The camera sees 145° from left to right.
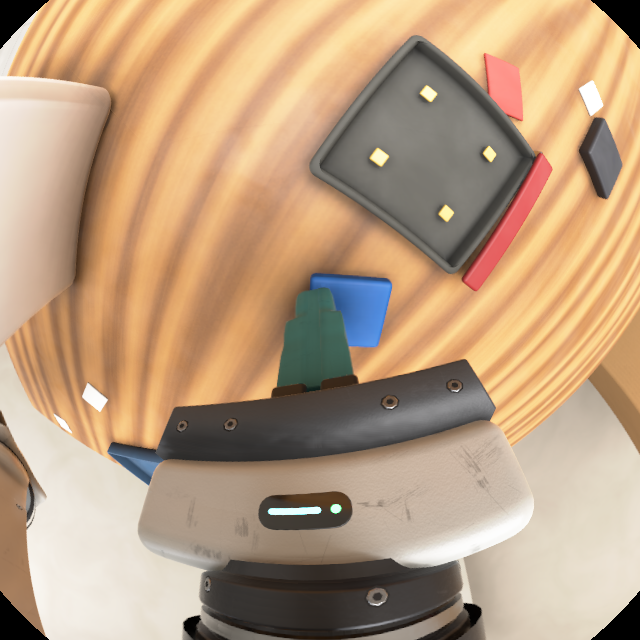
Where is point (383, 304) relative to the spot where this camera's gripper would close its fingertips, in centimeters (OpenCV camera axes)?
(4.0, -0.3, -0.1)

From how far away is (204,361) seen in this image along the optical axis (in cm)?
18.8

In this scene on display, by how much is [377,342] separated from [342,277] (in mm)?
53

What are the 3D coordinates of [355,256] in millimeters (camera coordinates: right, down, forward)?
(21, -38, 146)

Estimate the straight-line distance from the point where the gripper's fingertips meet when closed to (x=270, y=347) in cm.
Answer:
5.2

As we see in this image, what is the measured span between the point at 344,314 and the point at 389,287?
0.106 feet

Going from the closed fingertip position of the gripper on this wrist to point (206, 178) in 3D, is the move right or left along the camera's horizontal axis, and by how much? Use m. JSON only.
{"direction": "left", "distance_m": 0.062}

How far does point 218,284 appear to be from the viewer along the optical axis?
6.01 inches

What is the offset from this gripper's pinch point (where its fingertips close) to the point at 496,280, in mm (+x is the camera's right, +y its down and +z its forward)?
(132, -23, 1)

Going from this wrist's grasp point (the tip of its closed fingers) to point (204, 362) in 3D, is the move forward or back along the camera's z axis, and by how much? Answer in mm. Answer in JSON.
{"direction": "forward", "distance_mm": 35}

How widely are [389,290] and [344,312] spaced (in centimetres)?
3.1

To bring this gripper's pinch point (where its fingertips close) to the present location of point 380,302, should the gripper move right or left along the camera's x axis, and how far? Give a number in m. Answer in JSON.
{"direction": "right", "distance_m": 0.038}

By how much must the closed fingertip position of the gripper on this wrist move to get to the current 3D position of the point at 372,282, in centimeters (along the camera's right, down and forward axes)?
(3.2, -1.6, -0.8)

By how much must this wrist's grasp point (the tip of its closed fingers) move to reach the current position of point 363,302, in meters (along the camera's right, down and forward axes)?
(0.028, -0.004, -0.002)

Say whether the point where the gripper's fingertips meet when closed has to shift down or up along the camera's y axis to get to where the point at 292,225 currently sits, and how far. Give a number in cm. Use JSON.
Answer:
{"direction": "up", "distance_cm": 4.7}

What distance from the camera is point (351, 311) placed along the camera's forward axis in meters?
0.155

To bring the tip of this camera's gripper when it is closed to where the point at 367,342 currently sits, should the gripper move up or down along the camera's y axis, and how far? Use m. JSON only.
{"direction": "down", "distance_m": 0.022}

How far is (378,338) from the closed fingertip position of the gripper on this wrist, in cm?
4.7

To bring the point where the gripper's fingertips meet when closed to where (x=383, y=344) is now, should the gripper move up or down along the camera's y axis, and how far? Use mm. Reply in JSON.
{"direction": "down", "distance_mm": 25}

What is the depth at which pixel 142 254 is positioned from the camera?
0.137 metres
